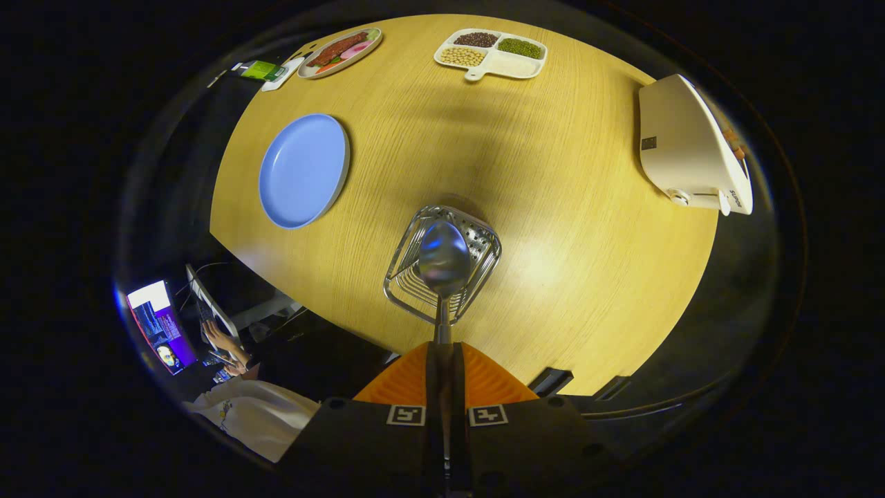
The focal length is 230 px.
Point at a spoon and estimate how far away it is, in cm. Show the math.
Location: (444, 254)
Edges: (424, 281), (465, 281)
Span in the image = 465 - 424 = 41 px
Physical span ≈ 3.0 cm
Depth = focal length × physical span / span in the image = 230 × 3.0 / 41 = 16.8 cm
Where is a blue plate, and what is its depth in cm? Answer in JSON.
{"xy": [302, 175], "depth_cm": 27.8}
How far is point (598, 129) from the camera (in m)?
0.196
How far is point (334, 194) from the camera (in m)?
0.260
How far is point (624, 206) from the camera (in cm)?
21.1
